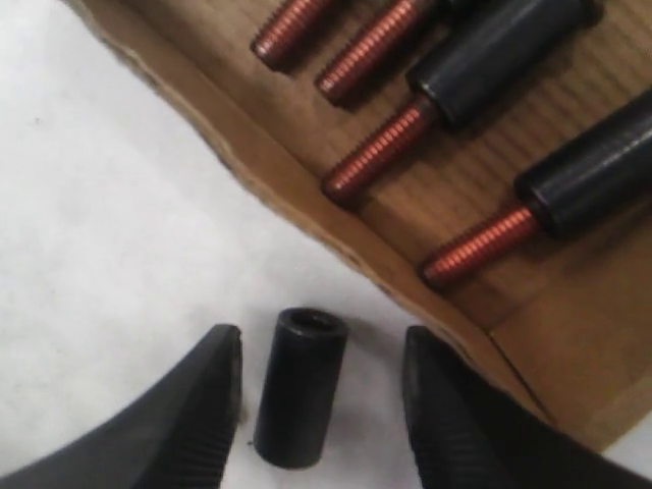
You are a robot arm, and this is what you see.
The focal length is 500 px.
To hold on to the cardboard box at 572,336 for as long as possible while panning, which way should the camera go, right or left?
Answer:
right
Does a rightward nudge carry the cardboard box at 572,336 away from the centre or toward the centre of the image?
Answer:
away from the centre
